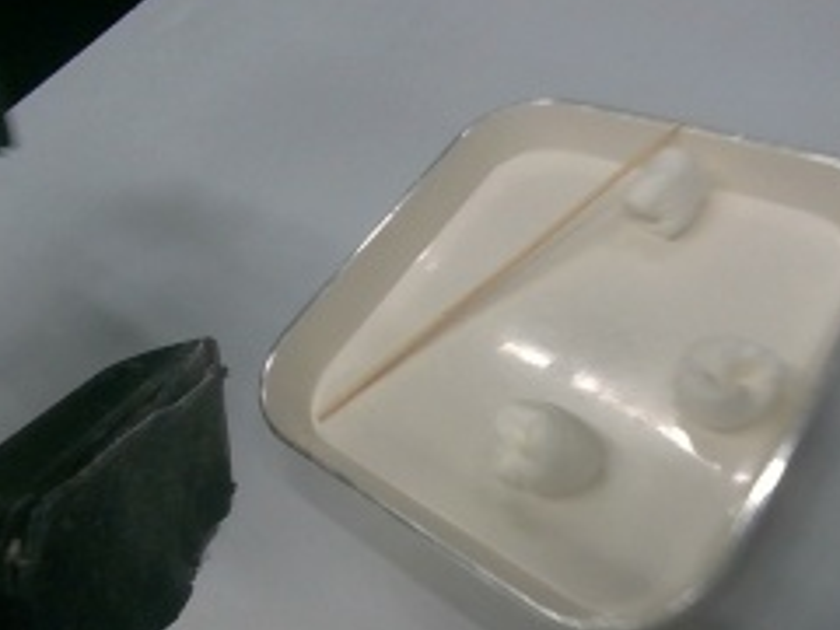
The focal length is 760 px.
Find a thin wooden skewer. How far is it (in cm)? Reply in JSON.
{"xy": [649, 152], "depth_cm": 25.7}
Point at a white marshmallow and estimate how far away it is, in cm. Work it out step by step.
Position in the image: (551, 446)
Endpoints: (549, 404), (549, 495)
Size in the image = 495 − 404 = 91 px
Actual size ≈ 2.3 cm
Depth = focal length × actual size / size in the image = 760 × 2.3 / 91 = 19.2 cm
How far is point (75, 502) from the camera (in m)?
0.062
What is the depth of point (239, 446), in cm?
24.4
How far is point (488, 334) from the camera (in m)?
0.239
